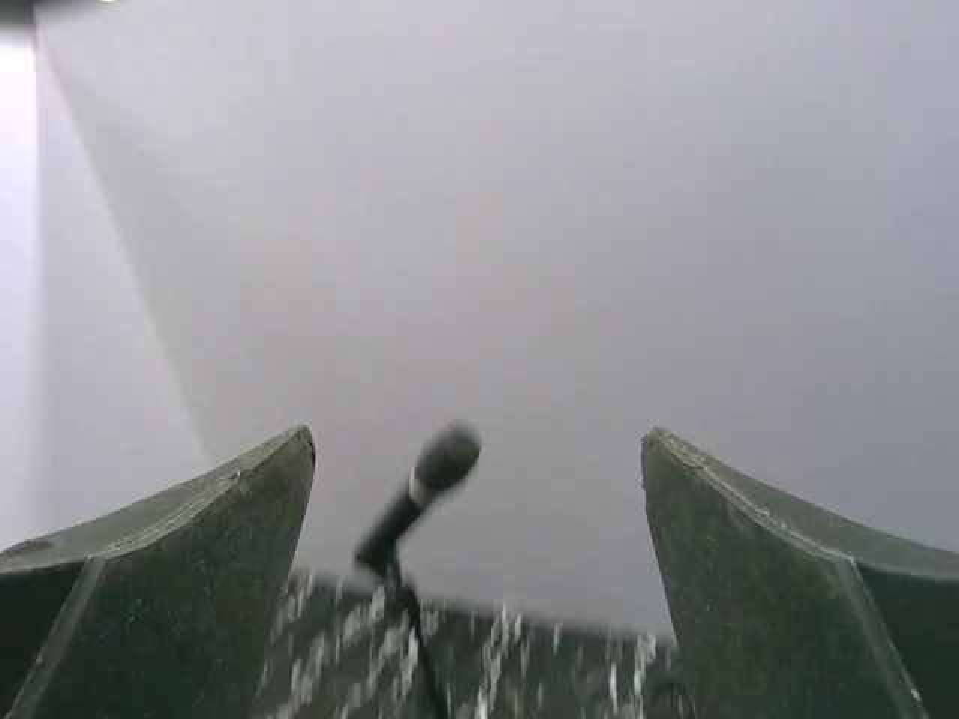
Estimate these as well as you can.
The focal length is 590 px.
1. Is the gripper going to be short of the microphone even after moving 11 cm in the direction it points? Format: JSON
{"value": true}
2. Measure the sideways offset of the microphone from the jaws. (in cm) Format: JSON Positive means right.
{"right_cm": -2.9}
